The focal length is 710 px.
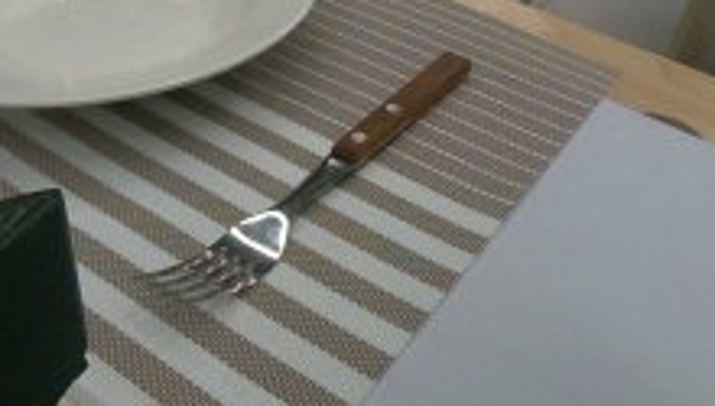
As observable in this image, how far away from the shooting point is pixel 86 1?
0.37 m

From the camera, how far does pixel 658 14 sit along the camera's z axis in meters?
1.92

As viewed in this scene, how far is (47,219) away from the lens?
80 millimetres

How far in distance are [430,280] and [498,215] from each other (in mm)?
47

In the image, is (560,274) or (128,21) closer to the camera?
(560,274)

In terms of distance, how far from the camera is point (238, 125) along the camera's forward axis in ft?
1.04

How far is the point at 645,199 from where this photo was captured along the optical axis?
0.30m

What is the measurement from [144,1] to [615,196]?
0.26 meters

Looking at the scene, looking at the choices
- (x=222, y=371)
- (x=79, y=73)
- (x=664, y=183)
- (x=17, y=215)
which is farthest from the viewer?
(x=79, y=73)

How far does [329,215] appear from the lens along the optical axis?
10.94 inches

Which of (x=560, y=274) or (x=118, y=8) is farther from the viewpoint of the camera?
(x=118, y=8)

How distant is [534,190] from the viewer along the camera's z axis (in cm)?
29.7

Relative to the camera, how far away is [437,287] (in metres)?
0.25

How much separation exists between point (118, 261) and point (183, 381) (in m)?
0.06

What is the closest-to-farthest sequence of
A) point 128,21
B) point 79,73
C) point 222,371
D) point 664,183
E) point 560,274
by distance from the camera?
point 222,371 < point 560,274 < point 664,183 < point 79,73 < point 128,21

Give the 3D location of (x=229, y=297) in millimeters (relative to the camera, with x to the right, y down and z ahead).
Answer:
(-44, 33, 245)

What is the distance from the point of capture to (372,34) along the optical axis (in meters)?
0.38

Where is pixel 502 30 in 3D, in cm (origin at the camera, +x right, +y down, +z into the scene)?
(8.1, -9.6, 39.6)

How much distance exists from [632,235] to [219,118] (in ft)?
0.60

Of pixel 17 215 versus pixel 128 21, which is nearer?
pixel 17 215

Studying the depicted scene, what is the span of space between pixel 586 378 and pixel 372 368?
0.07 metres

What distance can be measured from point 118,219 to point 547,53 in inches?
9.45

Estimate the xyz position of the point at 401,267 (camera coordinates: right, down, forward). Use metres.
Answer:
(0.016, 0.024, 0.260)
